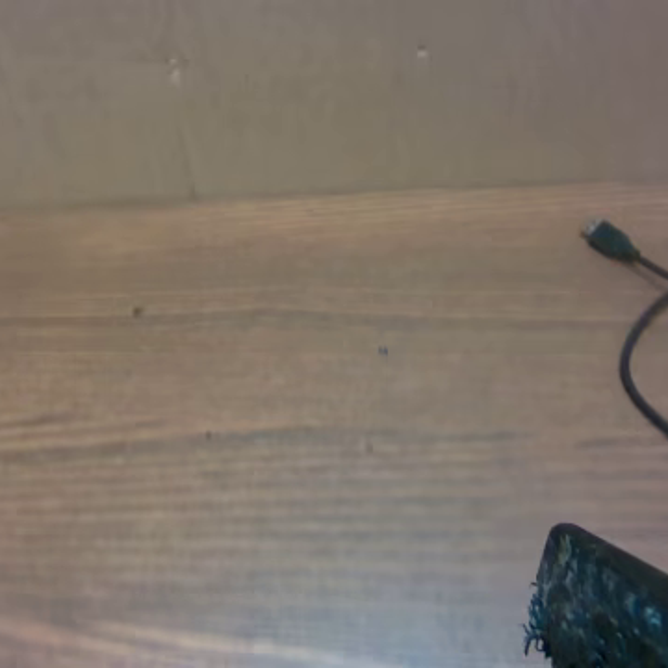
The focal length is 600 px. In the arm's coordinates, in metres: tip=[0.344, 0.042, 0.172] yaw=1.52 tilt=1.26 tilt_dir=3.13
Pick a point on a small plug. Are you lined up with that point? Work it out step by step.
Small plug: at (602, 234)
Going straight down, the gripper lands: below the picture
Error right in the picture ≈ 0.222 m
Error up in the picture ≈ 0.308 m
Picture right, in the arm's axes = (cos(yaw), sin(yaw)) = (cos(1.52), sin(1.52)) = (0.051, 0.999)
Picture up, in the arm's axes = (-sin(yaw), cos(yaw)) = (-0.999, 0.051)
Move = error right · picture right + error up · picture up = 0.222 · (0.051, 0.999) + 0.308 · (-0.999, 0.051) = (-0.296, 0.237) m
New position = tip + move = (0.344, 0.042) + (-0.296, 0.237) = (0.048, 0.279) m
Length of the move = √((-0.296)² + 0.237²) = 0.379 m
Lined up (within 0.02 m)? 0.379 ≥ 0.02, so no
